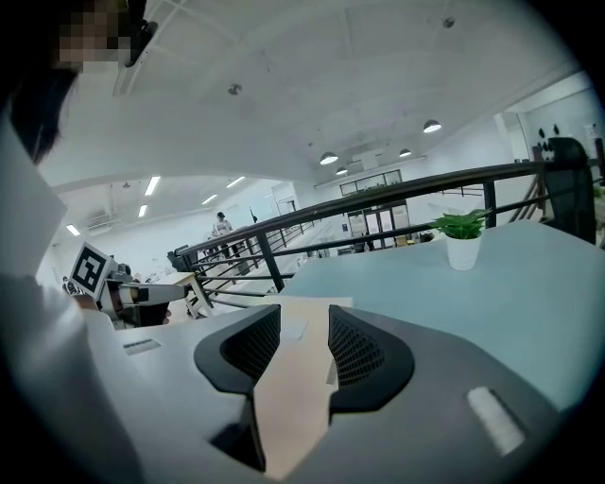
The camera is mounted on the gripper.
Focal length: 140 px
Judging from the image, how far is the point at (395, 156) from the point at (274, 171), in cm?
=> around 464.2cm
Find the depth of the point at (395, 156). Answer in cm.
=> around 447.4cm
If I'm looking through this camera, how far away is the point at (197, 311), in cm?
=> around 162.4cm
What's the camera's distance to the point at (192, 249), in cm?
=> around 134.5cm
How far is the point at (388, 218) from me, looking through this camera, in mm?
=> around 6019mm
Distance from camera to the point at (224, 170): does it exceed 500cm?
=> no
